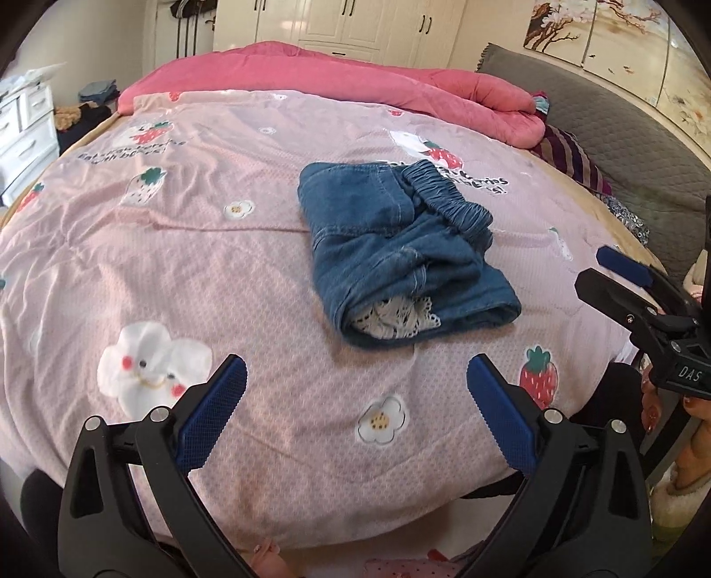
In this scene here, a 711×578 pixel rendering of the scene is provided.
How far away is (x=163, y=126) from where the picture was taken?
39.3 cm

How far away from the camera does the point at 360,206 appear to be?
0.209m

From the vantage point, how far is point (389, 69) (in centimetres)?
99.6

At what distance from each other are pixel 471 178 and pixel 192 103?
26.36 inches

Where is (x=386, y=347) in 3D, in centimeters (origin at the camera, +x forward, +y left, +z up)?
(18.5, -2.2, -4.4)

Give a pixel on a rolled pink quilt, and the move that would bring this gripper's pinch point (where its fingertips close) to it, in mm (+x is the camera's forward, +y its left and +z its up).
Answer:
(356, 75), offset (464, -3, 607)

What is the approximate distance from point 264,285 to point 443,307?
133mm

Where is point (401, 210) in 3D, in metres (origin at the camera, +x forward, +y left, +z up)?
(0.210, -0.036, 0.058)

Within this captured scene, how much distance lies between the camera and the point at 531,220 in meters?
0.367

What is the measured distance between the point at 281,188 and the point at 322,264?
0.544 feet

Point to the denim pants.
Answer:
(400, 248)

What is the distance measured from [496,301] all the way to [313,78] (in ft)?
2.352

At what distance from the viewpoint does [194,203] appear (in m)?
0.253

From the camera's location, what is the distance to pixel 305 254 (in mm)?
230

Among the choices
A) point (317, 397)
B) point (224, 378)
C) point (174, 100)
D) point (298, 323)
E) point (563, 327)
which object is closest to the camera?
point (224, 378)

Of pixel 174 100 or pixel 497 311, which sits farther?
pixel 174 100

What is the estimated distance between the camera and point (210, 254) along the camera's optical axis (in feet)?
0.686

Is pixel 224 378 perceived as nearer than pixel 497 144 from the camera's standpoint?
Yes

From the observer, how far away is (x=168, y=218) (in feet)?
0.747
